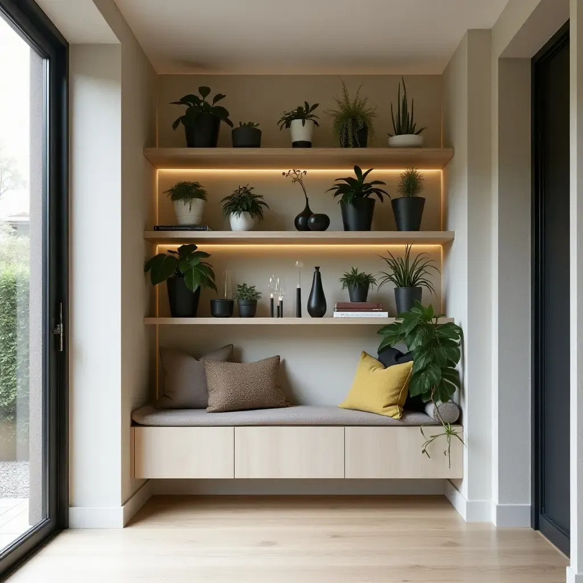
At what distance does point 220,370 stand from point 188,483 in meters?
0.83

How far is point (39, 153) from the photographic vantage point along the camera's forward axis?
3143 millimetres

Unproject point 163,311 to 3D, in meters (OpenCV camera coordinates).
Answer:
(-0.85, 0.13, 4.21)

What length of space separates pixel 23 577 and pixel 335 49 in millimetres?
3204

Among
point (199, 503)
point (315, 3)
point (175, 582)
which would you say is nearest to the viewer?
point (175, 582)

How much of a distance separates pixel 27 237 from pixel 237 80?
1921 mm

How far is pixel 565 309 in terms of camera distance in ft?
9.98

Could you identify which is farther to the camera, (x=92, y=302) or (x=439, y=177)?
(x=439, y=177)

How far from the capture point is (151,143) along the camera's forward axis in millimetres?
4094

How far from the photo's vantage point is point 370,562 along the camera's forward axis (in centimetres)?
291

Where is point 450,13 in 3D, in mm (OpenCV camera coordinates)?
(837, -1463, 3361)

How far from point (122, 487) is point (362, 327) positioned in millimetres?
1771

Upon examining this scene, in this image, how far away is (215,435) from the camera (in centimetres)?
361

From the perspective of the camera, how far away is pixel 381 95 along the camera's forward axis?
13.9 feet

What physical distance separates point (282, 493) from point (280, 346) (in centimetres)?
94

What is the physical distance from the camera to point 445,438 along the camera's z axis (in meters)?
3.62

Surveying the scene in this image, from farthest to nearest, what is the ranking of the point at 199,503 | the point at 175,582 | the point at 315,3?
the point at 199,503
the point at 315,3
the point at 175,582

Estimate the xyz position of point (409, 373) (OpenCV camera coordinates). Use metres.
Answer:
(0.67, 0.47, 3.67)

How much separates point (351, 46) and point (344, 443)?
232 centimetres

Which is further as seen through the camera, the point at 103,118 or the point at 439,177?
the point at 439,177

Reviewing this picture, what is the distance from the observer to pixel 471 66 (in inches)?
141

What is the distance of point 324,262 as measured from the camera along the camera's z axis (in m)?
4.21

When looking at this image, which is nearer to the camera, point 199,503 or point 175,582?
point 175,582
